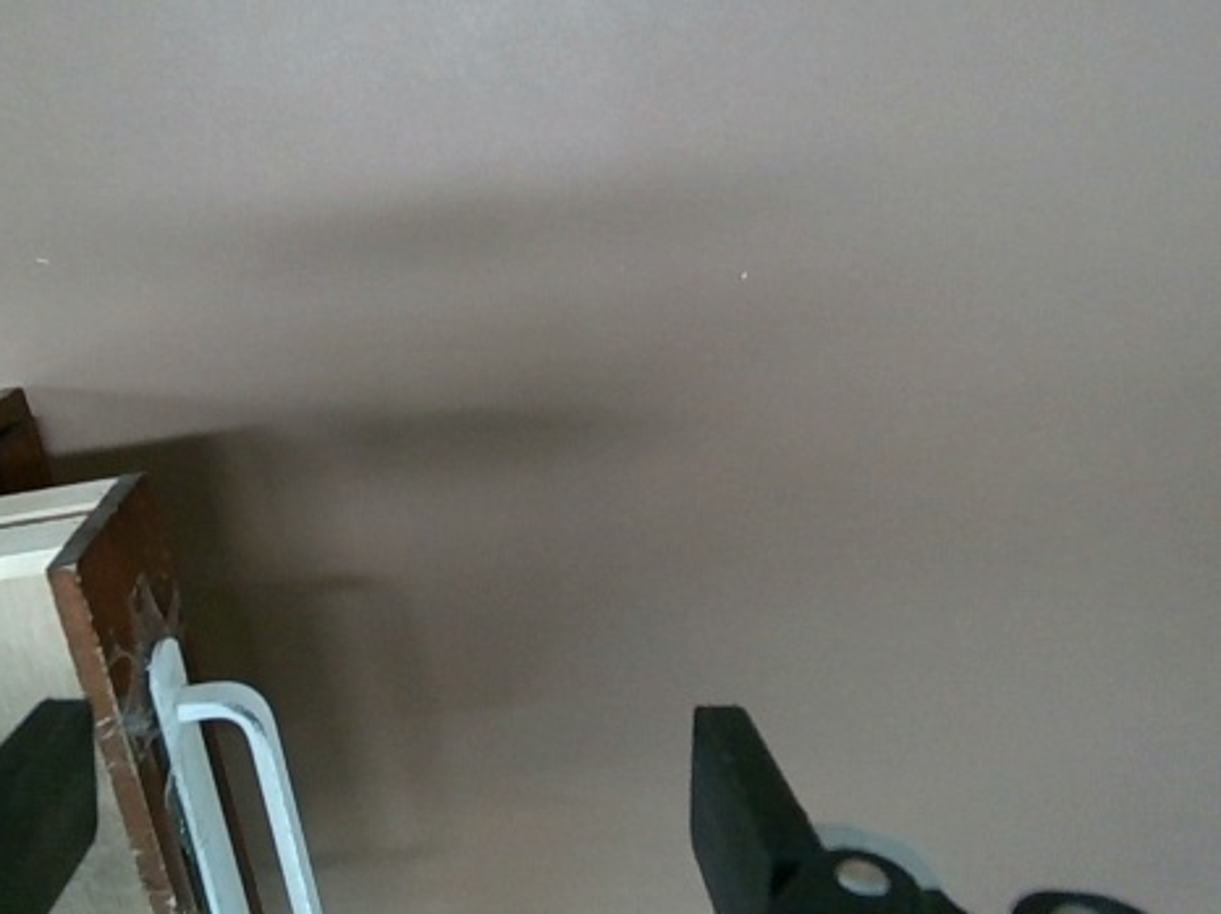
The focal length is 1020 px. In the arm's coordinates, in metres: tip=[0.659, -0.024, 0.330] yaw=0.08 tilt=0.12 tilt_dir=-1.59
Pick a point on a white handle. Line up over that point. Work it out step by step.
White handle: pixel (182, 703)
Where the gripper would land: (439, 259)
Offset right in the image ≈ -0.091 m
Offset up in the image ≈ -0.128 m
Image right, in the arm's axes = (cos(yaw), sin(yaw)) = (cos(0.08), sin(0.08)) = (0.997, 0.080)
Image up, in the arm's axes = (-sin(yaw), cos(yaw)) = (-0.080, 0.997)
Move = offset right × image right + offset up × image up = -0.091 × (0.997, 0.080) + (-0.128) × (-0.080, 0.997) = (-0.080, -0.135) m
New position = tip + move = (0.659, -0.024) + (-0.080, -0.135) = (0.579, -0.159) m
Distance to move = √((-0.080)² + (-0.135)²) = 0.157 m
Lined up already (within 0.02 m)? 0.157 ≥ 0.02, so no
